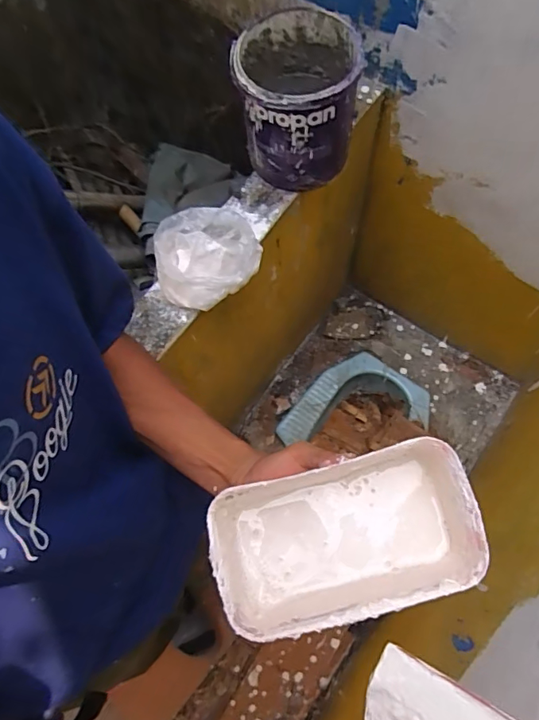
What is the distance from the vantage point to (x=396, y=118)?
935 millimetres

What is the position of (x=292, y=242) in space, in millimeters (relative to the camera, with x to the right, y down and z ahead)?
(43, -221, 909)

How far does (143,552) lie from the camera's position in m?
0.498

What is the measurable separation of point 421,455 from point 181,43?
1127mm

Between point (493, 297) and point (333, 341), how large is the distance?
1.566 feet

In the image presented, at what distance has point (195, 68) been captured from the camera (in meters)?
1.145

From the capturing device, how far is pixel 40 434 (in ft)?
1.032

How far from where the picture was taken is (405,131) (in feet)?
3.099

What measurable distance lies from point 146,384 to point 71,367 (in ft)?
0.314

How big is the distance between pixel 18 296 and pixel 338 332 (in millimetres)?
1252

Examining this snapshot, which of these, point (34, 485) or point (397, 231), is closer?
point (34, 485)

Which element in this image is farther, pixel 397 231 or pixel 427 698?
pixel 397 231

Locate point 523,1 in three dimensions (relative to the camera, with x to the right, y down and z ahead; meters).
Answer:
(0.345, -0.485, 0.657)

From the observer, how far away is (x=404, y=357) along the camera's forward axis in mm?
1476

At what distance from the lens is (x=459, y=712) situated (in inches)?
11.40

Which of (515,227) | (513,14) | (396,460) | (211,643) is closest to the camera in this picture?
(396,460)

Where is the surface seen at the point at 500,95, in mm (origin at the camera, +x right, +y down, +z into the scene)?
(371, -424, 773)

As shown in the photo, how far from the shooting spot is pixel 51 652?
1.214 feet

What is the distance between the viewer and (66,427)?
351 millimetres

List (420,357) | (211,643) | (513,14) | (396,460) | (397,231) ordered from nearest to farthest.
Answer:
(396,460) → (513,14) → (397,231) → (211,643) → (420,357)

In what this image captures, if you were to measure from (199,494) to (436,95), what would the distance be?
0.771 metres

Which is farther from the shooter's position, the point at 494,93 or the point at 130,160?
the point at 130,160

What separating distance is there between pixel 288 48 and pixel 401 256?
1.980 feet
